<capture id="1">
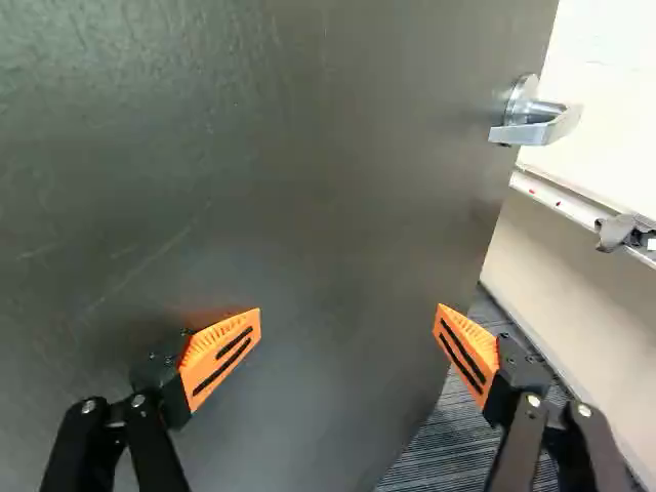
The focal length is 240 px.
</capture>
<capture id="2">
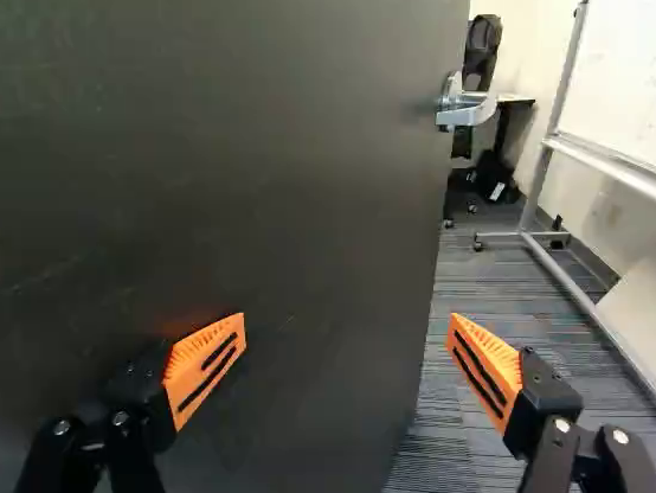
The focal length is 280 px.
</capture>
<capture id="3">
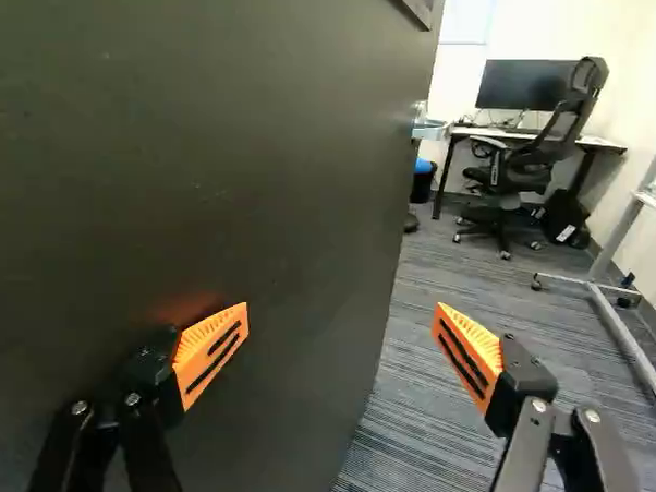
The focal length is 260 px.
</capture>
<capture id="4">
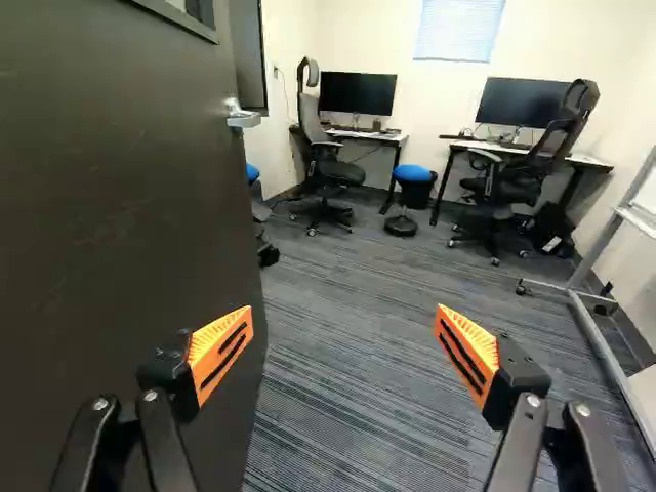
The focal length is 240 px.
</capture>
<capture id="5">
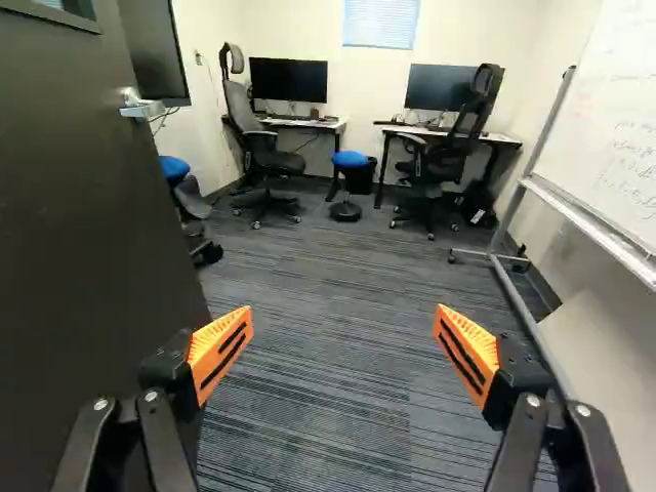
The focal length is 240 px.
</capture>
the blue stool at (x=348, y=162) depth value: 2.04 m
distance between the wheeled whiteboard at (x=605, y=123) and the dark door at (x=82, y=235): 1.74 m
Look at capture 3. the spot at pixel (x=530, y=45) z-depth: 2.12 m
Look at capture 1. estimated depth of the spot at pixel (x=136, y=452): 0.08 m
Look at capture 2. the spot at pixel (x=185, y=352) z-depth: 0.14 m
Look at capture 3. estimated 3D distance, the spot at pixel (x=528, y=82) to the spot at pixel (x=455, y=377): 2.38 m
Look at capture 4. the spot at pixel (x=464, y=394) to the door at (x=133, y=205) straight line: 1.31 m
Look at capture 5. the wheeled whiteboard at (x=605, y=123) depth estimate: 0.97 m
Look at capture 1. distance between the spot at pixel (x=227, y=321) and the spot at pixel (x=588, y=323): 1.24 m
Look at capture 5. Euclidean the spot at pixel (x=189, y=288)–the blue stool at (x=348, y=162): 1.58 m
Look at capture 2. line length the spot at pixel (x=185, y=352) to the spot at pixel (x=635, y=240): 1.87 m
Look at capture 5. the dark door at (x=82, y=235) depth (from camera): 0.44 m
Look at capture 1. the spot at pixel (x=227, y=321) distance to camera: 0.16 m
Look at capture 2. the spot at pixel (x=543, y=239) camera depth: 1.75 m
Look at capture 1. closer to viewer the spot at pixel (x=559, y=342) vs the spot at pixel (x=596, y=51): the spot at pixel (x=596, y=51)
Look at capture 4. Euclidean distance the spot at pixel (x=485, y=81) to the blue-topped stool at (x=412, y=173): 1.27 m
